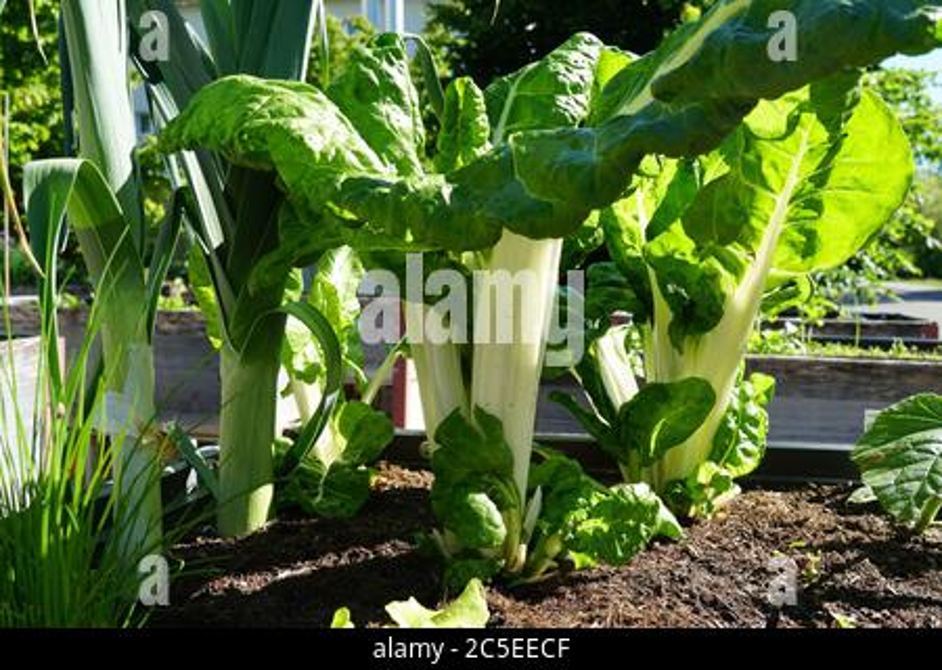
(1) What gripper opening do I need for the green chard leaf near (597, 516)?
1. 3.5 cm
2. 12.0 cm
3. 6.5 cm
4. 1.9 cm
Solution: 3
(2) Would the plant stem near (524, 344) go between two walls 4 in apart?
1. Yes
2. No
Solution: 1
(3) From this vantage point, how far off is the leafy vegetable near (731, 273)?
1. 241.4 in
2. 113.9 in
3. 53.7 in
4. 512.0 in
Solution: 3
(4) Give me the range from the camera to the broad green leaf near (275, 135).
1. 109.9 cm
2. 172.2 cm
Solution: 1
